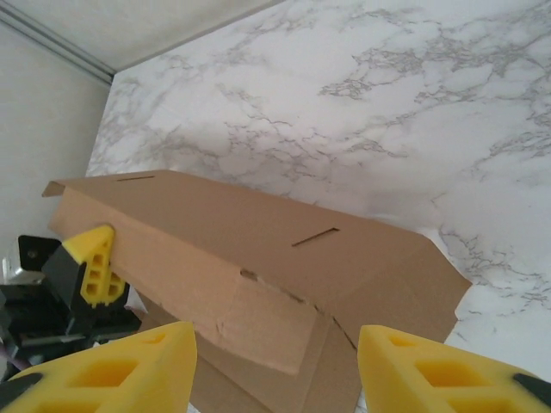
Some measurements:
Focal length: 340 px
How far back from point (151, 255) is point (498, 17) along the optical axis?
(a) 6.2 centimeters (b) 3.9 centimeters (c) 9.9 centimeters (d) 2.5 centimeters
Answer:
a
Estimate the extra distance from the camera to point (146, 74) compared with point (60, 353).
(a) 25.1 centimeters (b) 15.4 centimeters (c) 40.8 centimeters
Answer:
c
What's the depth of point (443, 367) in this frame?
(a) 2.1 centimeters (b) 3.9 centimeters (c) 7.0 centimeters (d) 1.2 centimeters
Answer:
c
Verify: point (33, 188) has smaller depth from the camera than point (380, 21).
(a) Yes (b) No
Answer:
b
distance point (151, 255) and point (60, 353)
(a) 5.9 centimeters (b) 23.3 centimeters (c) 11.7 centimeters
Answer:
c
